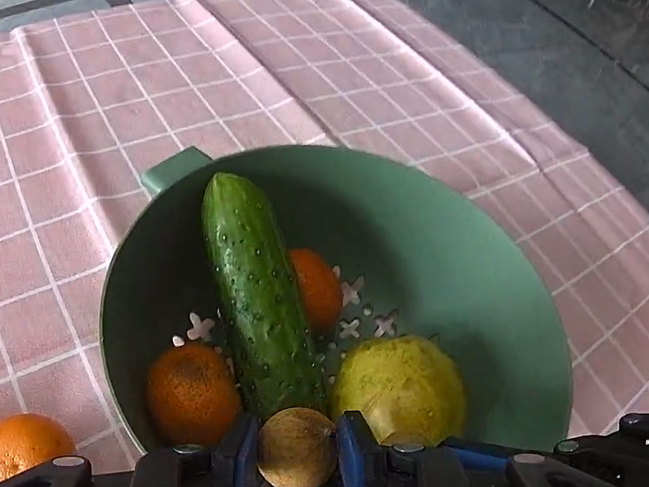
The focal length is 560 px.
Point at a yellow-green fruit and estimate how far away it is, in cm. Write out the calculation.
Location: (402, 382)
Endpoints: (334, 386), (464, 393)
Span in pixels = √((464 − 334)² + (393 − 386)²) = 130 px
True span ≈ 5.6 cm
Depth = focal length × true span / span in pixels = 560 × 5.6 / 130 = 24.1 cm
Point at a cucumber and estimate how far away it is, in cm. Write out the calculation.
Location: (278, 373)
Endpoints: (220, 304), (296, 286)
Span in pixels = √((296 − 220)² + (304 − 286)²) = 78 px
True span ≈ 3.3 cm
Depth = focal length × true span / span in pixels = 560 × 3.3 / 78 = 23.7 cm
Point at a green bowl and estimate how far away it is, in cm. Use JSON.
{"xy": [422, 262], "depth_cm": 29.3}
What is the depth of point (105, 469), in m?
0.233
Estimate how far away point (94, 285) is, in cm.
28.8
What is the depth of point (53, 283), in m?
0.283
